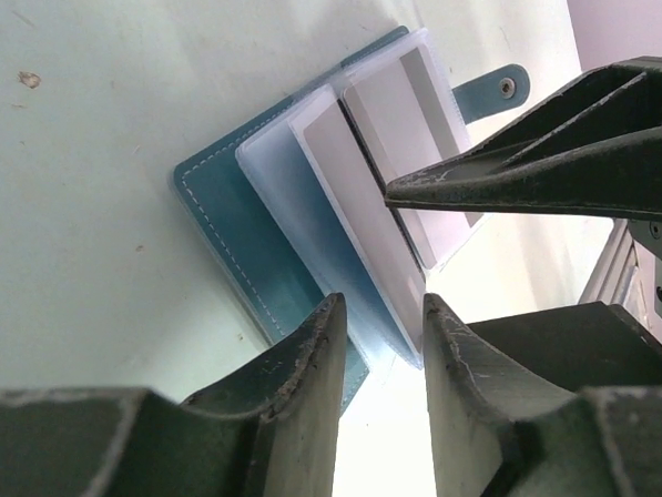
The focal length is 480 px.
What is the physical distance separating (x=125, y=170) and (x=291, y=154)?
0.04 metres

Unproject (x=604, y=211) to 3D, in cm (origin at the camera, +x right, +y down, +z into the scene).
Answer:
(6.2, -0.8, 10.0)

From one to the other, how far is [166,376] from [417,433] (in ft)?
0.42

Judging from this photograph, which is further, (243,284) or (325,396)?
(243,284)

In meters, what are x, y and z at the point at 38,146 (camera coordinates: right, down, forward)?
(-0.069, -0.024, 0.121)

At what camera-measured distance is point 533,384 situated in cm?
7.6

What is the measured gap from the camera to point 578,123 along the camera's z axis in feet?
0.40

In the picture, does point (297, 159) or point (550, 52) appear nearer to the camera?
point (297, 159)

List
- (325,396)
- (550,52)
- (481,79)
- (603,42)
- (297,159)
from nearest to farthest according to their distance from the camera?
(325,396) → (297,159) → (481,79) → (550,52) → (603,42)

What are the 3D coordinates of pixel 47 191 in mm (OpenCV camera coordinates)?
(-67, -14, 122)

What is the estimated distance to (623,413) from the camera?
3.0 centimetres

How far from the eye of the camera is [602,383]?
0.429 feet

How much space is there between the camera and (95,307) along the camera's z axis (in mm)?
127

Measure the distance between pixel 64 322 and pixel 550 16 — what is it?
1.557ft

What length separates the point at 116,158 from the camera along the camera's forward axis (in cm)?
13.4

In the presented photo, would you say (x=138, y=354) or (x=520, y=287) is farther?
(x=520, y=287)

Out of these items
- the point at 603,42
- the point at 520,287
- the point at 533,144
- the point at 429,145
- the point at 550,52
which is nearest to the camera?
the point at 533,144

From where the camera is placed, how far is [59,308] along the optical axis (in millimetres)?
121

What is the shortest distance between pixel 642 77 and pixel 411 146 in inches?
3.74

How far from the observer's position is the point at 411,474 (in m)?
0.21

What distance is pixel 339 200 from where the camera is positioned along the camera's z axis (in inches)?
6.23

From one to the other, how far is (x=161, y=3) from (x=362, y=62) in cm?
8.1

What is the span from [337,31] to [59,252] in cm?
14.1
